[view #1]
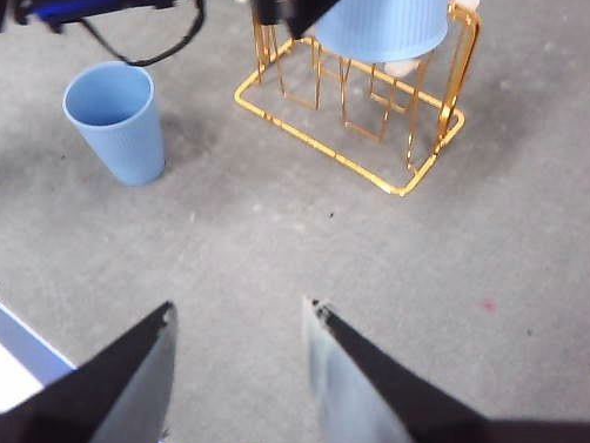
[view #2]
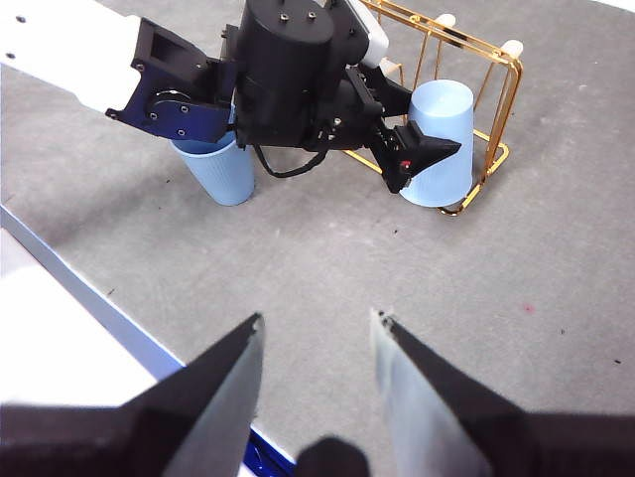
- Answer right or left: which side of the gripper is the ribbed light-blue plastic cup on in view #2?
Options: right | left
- right
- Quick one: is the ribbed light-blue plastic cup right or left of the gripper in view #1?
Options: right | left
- left
